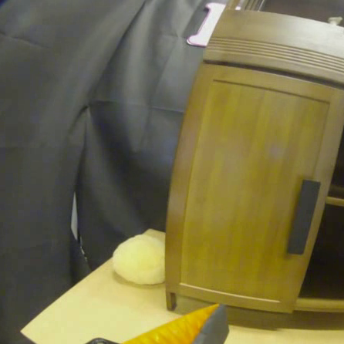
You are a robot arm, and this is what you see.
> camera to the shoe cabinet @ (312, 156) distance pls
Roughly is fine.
Around 14 inches.
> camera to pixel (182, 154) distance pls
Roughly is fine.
Around 18 inches.
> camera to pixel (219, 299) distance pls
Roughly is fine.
Around 18 inches.
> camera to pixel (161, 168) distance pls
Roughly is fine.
Around 42 inches.
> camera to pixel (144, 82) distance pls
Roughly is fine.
Around 43 inches.
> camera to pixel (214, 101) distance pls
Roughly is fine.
Around 17 inches.
